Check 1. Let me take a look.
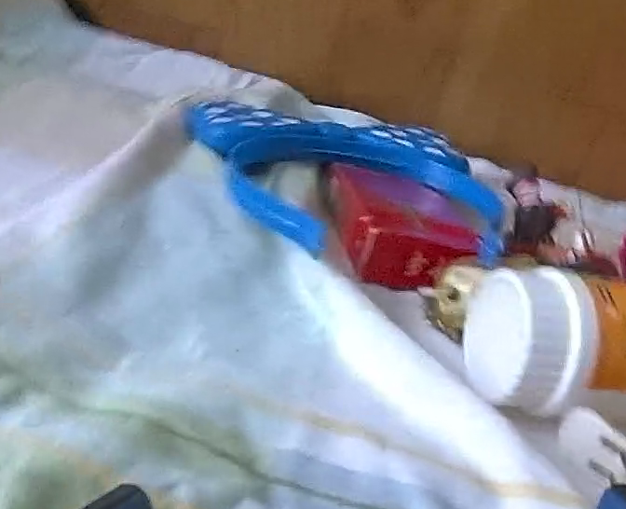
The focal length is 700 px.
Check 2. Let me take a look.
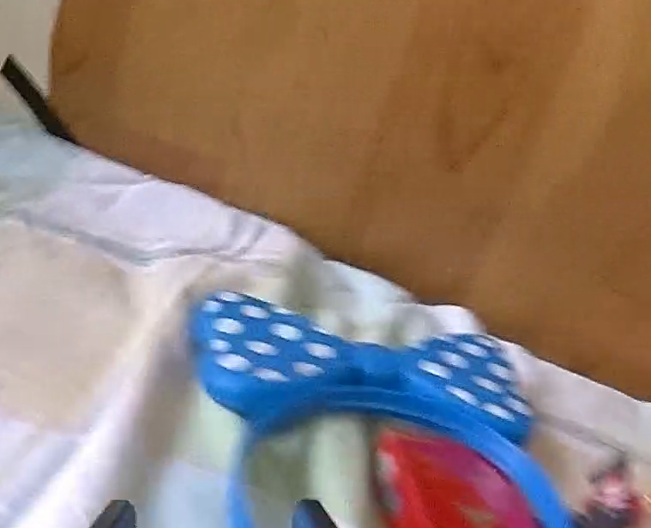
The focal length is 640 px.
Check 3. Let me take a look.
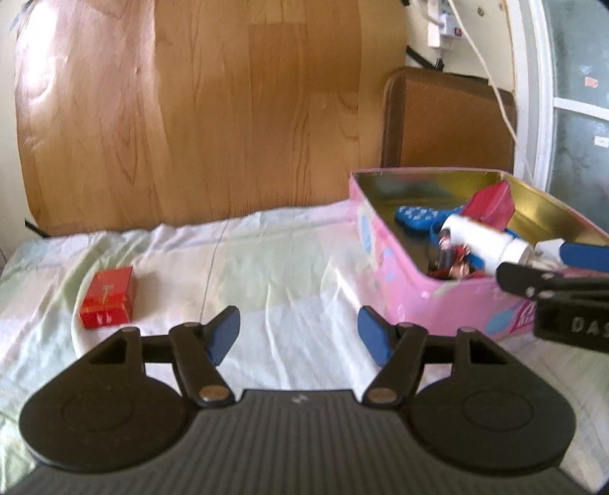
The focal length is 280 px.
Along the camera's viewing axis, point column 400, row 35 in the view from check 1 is 0.504 m out.
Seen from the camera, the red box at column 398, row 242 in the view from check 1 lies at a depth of 0.289 m.
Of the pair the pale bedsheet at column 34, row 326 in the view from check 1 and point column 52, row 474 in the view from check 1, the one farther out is the pale bedsheet at column 34, row 326 in the view from check 1.
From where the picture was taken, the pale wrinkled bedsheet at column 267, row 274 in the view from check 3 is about 0.312 m away.
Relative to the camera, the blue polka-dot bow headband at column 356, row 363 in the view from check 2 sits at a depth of 0.271 m.
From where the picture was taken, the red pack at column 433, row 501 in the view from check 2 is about 0.217 m away.
